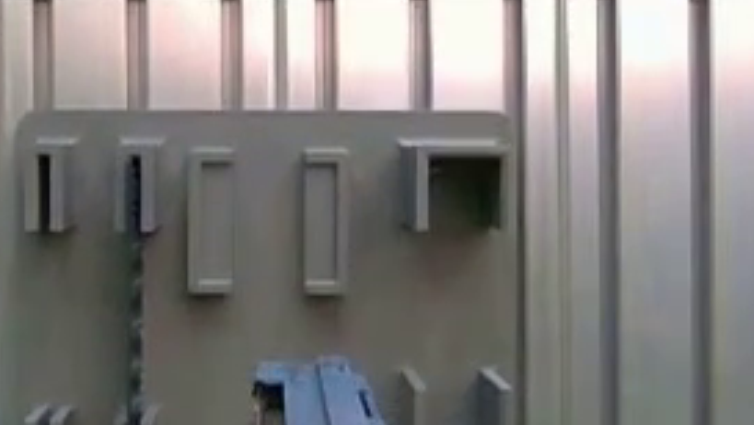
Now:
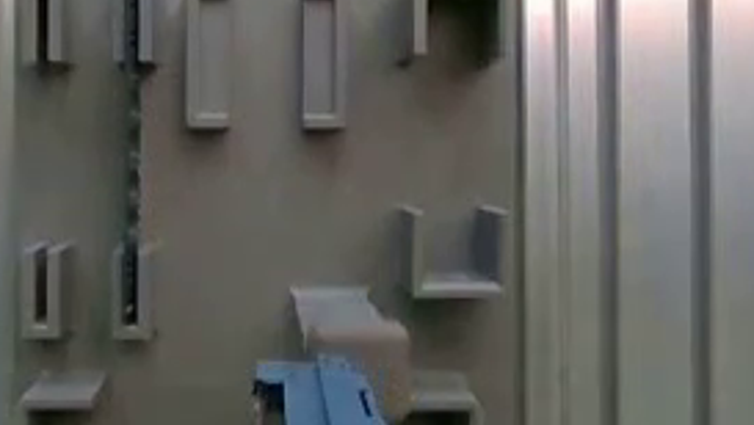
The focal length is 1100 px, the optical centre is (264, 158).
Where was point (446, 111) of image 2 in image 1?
[447, 272]
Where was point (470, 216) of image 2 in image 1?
[472, 380]
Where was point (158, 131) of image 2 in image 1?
[161, 295]
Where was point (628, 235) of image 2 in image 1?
[629, 393]
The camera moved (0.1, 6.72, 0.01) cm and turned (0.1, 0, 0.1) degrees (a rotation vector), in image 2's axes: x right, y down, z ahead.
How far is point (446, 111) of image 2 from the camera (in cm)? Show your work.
Same point in image 1: (447, 272)
Lens distortion: small
Without the rotation = (447, 272) rotated by (-0.1, 0, -0.1) degrees = (447, 274)
Shift in y = 274 − 111 = 163 px
Pixels from centre = 274 − 158 = 116 px
Depth = (focal length × move down − pixels from centre × move ahead) / shift = (1100 × 6.72 − 116 × 0.01) / 163 = (7392 − 1.16) / 163 = 7390.84 / 163 = 45.3 cm
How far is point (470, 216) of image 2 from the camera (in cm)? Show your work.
Same point in image 1: (472, 380)
Lens distortion: small
Without the rotation = (472, 380) rotated by (-0.1, 0, -0.1) degrees = (472, 382)
Shift in y = 382 − 216 = 166 px
Pixels from centre = 382 − 158 = 224 px
Depth = (focal length × move down − pixels from centre × move ahead) / shift = (1100 × 6.72 − 224 × 0.01) / 166 = (7392 − 2.24) / 166 = 7389.76 / 166 = 44.5 cm
